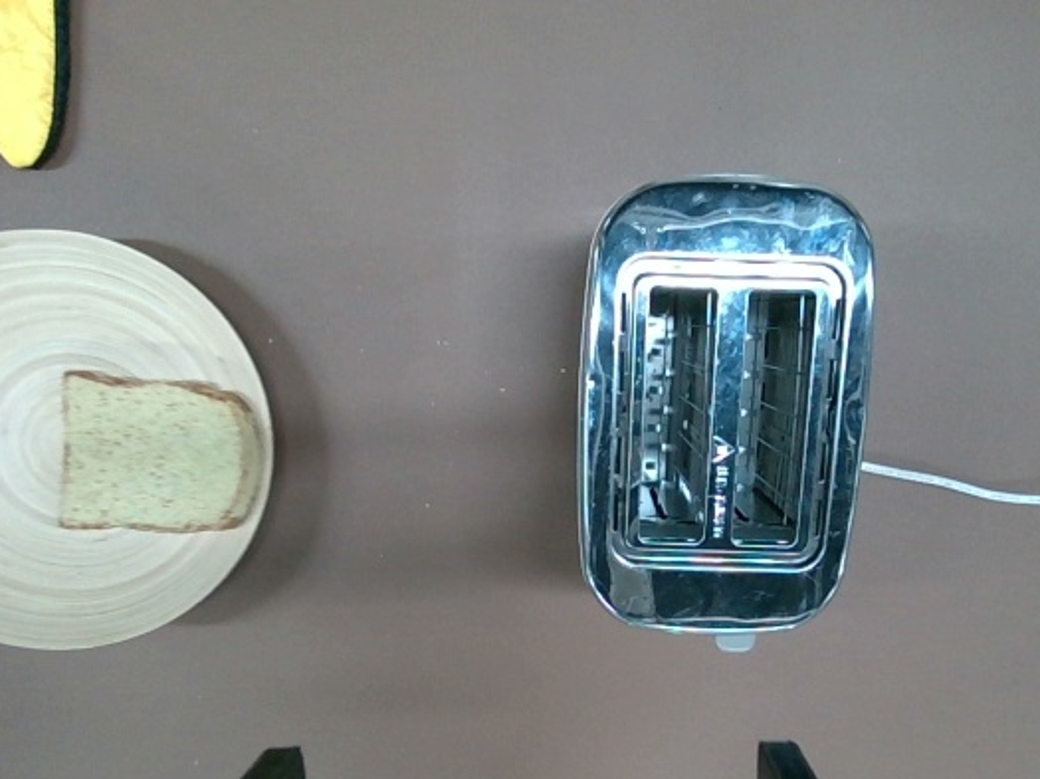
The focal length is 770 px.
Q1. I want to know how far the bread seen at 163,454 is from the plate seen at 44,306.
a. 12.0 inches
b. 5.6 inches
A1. b. 5.6 inches

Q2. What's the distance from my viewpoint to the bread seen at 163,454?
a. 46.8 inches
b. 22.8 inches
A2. b. 22.8 inches

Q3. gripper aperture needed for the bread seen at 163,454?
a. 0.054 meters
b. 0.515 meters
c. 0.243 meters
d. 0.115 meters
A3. d. 0.115 meters

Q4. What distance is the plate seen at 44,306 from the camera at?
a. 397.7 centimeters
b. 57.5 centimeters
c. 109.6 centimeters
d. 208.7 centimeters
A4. b. 57.5 centimeters

